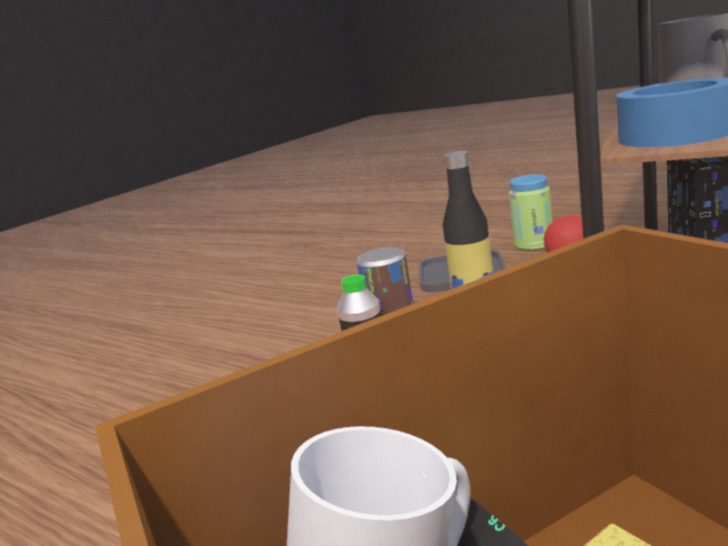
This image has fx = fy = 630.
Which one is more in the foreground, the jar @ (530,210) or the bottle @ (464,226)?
bottle
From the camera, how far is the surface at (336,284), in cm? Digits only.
111.9
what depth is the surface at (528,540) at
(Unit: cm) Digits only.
48.3
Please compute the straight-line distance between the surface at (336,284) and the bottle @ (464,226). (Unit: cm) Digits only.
35.8
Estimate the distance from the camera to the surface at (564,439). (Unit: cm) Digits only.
47.9
